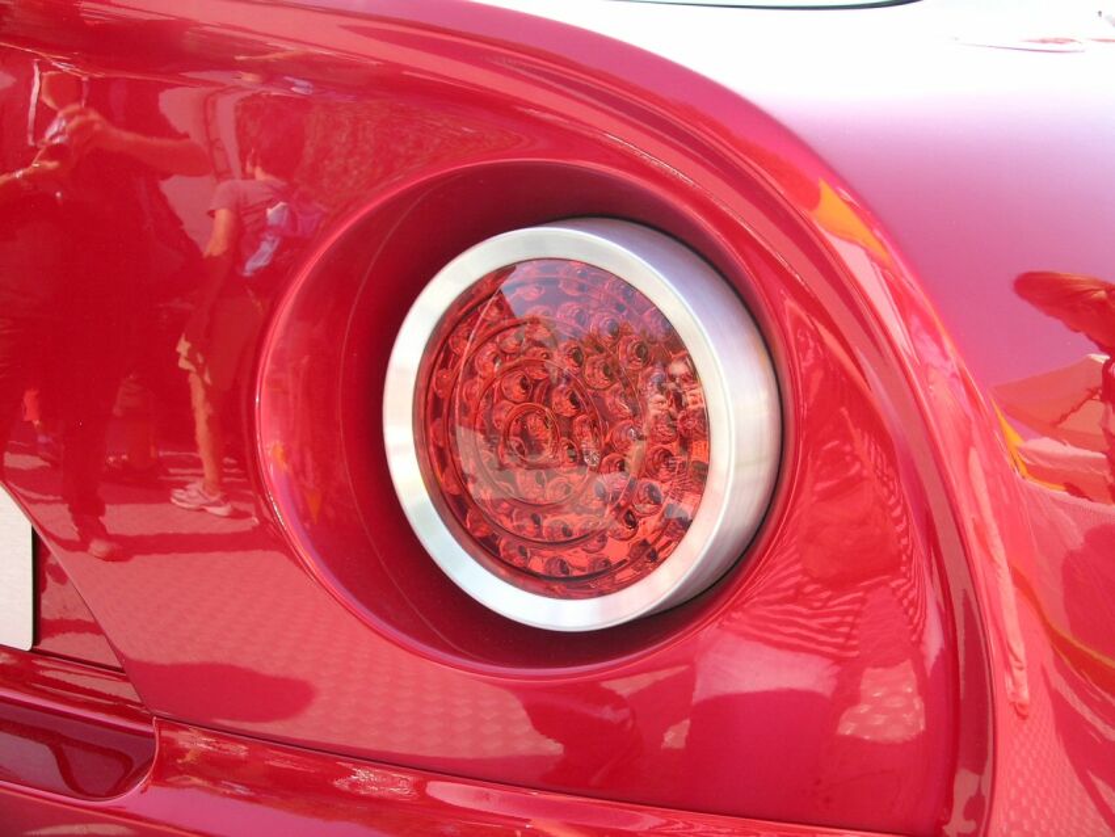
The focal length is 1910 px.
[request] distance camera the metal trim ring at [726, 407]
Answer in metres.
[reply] Approximately 0.591 metres.
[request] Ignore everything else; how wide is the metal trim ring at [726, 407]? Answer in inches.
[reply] Approximately 5.1 inches.
